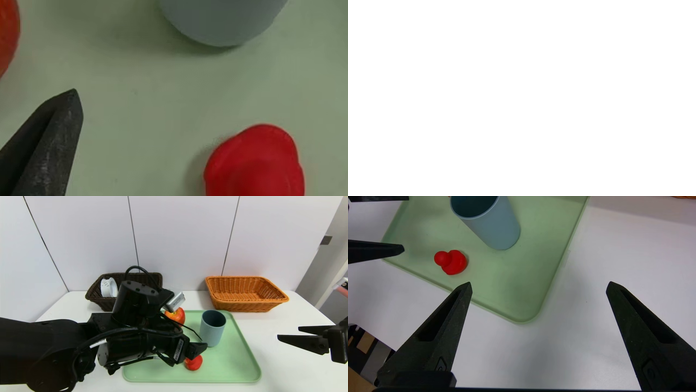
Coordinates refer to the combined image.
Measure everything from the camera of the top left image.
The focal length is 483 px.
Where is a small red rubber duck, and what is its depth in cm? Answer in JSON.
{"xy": [255, 179], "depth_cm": 19.0}
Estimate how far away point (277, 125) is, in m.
0.244
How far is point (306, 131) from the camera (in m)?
0.247
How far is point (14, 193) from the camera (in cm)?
8.4
